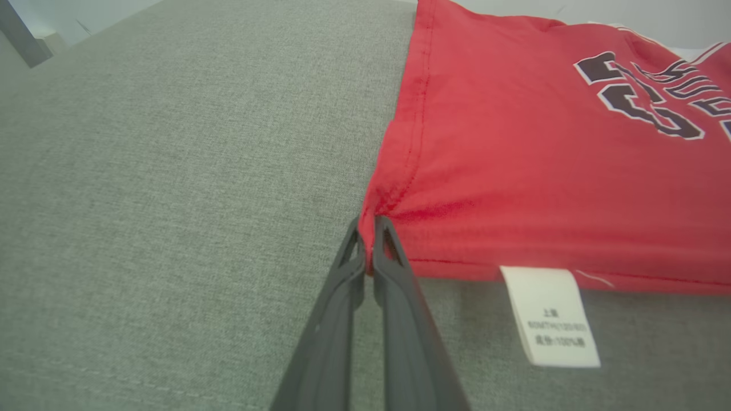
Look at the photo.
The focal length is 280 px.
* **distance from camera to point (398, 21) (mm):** 272
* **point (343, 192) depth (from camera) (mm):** 145
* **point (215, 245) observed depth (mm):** 127
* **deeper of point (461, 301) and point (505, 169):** point (505, 169)
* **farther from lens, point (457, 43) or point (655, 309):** point (457, 43)
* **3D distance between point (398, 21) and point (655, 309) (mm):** 301
